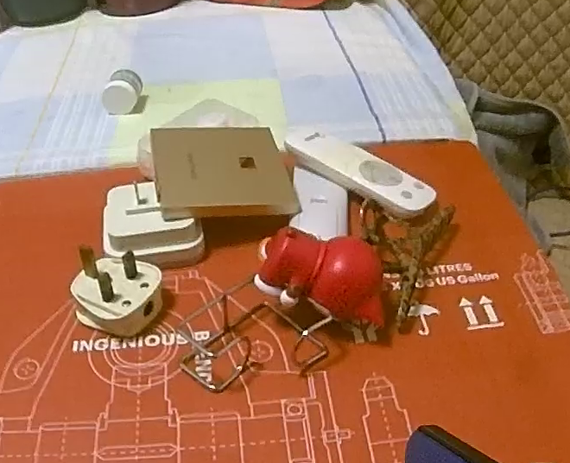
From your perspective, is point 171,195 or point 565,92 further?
point 565,92

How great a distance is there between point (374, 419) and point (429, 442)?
0.696 ft

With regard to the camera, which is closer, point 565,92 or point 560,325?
point 560,325

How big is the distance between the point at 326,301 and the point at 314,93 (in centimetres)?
29.6

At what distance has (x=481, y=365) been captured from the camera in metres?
0.347

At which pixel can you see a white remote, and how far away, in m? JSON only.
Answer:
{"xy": [363, 175], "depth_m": 0.450}

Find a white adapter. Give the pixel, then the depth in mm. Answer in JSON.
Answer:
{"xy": [151, 231], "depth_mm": 394}

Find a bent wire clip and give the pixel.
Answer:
(242,339)

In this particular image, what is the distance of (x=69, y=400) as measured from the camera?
32.6 centimetres

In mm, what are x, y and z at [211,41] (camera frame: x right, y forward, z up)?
(-77, 684, 209)

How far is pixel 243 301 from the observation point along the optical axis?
38.6 centimetres

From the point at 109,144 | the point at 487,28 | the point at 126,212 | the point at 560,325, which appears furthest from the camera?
the point at 487,28

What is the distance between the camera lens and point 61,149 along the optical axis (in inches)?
20.49

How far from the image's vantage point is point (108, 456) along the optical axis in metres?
0.299

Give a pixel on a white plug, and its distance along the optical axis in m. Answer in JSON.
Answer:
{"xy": [117, 296], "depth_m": 0.361}

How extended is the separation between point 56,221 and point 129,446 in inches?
8.04

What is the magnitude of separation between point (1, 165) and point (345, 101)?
12.08 inches

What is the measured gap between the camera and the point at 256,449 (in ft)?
1.002

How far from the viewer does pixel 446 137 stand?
0.531 m

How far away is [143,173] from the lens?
0.480m

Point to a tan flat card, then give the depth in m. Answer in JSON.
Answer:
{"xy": [224, 175], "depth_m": 0.427}

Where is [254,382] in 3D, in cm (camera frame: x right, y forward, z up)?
(-1.6, 33.8, -8.0)
